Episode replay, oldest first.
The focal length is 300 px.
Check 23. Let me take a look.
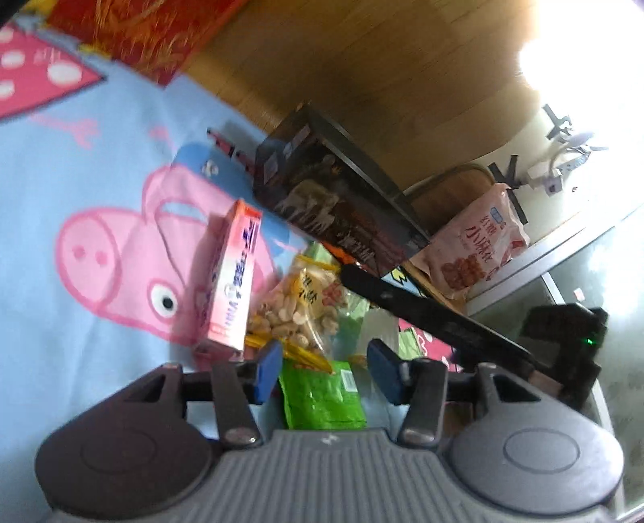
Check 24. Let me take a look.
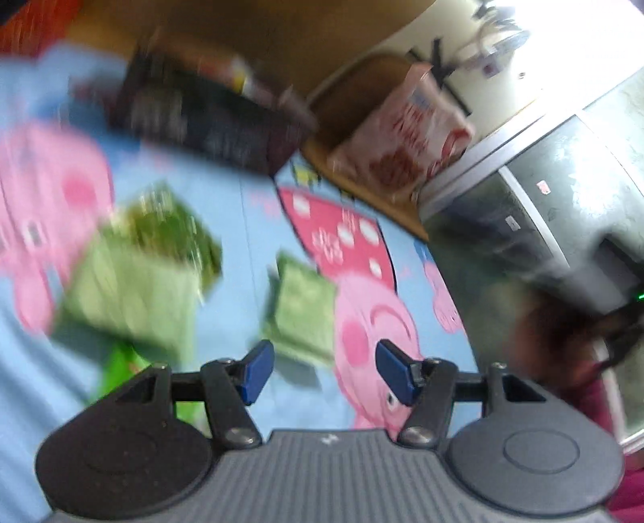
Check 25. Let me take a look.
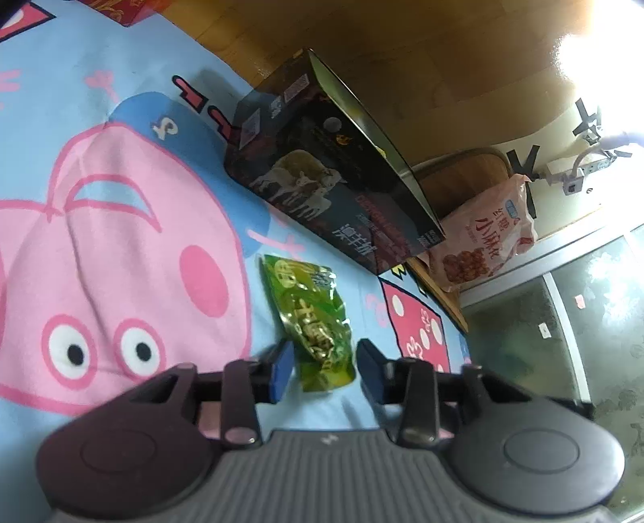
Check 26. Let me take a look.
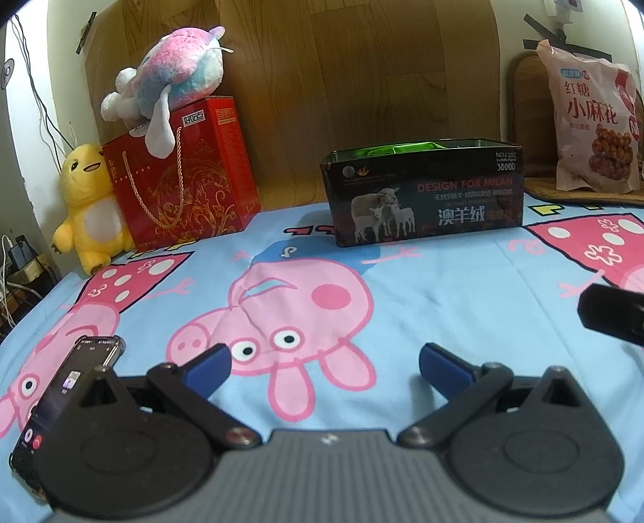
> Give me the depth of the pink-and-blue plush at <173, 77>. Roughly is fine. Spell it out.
ten inches
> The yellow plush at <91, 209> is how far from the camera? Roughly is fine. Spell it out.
fourteen inches
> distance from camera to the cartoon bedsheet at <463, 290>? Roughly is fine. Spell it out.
eight inches
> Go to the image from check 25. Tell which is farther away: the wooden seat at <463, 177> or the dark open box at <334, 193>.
the wooden seat
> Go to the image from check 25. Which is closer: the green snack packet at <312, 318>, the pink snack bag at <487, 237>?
the green snack packet
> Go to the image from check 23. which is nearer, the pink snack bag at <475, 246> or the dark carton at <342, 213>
the dark carton
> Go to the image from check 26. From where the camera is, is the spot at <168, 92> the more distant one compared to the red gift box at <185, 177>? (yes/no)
no
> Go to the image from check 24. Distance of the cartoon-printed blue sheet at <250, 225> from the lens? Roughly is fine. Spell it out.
ten inches
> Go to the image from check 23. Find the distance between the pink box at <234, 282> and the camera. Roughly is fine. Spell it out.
six inches
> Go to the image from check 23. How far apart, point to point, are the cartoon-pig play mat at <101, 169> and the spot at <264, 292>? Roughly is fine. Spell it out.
six inches
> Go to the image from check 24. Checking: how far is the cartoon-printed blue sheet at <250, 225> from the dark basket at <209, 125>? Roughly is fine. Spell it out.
four inches
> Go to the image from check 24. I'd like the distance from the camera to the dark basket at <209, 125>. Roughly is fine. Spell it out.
nine inches
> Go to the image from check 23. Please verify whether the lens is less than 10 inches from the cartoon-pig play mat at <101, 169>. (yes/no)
yes
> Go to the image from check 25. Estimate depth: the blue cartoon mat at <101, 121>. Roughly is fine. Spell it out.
four inches
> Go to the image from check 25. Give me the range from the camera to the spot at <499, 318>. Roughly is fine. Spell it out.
twenty-five inches
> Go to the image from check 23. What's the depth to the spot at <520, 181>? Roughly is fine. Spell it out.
twenty inches
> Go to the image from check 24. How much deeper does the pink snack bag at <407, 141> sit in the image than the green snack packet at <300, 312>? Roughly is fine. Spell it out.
eight inches
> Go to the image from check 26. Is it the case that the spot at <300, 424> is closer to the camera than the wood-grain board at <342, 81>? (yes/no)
yes
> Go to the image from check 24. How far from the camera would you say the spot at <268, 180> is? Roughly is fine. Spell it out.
twelve inches
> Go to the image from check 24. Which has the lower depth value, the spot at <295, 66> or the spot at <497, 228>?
the spot at <295, 66>
